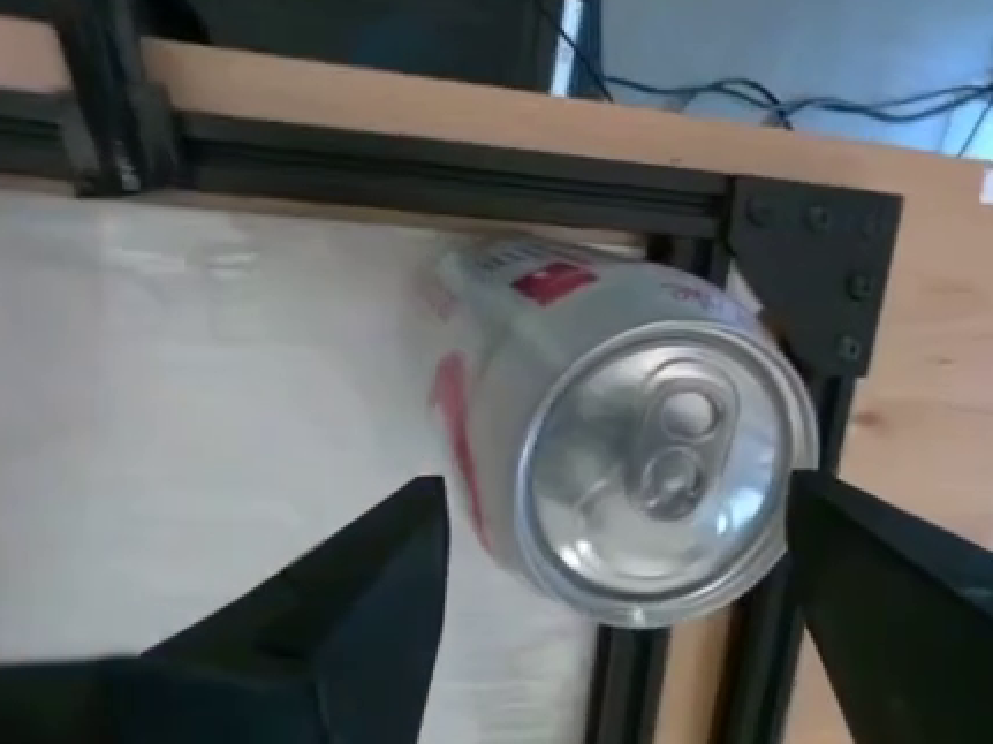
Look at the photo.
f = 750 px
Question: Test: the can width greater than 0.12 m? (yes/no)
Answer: no

